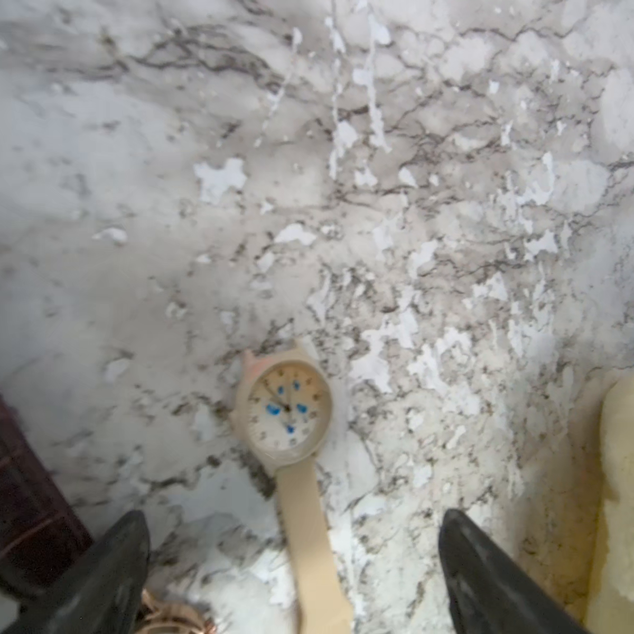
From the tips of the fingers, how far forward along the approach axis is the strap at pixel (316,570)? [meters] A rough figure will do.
0.01
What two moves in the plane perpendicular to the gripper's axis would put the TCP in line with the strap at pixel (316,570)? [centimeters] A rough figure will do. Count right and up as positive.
(1, -4)
